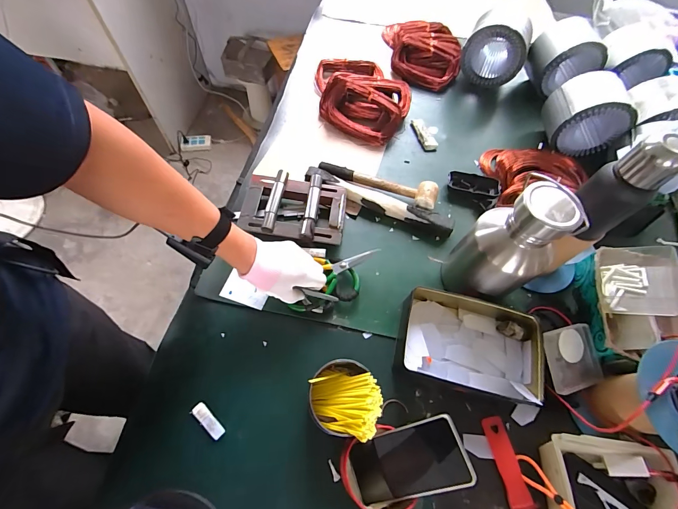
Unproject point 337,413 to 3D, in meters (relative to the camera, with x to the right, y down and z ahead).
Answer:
(-0.002, 0.224, 0.455)

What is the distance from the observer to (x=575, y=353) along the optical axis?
54.3 centimetres

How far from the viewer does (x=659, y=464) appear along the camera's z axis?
46.5 centimetres

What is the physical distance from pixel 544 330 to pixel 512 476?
225mm

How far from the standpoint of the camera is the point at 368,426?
0.418m

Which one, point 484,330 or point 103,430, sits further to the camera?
point 103,430

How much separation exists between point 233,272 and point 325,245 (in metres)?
0.176

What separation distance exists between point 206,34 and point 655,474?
2298mm

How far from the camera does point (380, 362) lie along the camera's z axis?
1.767 feet

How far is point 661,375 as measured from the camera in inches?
16.83

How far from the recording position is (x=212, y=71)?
187.4 cm

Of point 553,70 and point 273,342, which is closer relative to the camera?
point 273,342

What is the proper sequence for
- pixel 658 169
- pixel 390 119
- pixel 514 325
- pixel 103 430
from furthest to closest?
pixel 103 430 → pixel 390 119 → pixel 514 325 → pixel 658 169

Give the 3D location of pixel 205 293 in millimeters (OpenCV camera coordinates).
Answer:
(-235, 69, 569)

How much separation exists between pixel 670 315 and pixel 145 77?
6.076ft

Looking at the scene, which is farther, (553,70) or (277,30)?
(277,30)

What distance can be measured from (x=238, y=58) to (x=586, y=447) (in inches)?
70.16

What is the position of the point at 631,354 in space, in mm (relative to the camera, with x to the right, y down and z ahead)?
(461, 158, 510)

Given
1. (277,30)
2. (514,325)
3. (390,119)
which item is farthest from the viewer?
(277,30)

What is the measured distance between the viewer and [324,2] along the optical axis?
116.1 centimetres

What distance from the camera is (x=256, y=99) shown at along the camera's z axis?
195.9 cm

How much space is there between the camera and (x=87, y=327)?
1.677ft

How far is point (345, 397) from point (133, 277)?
135.2 centimetres
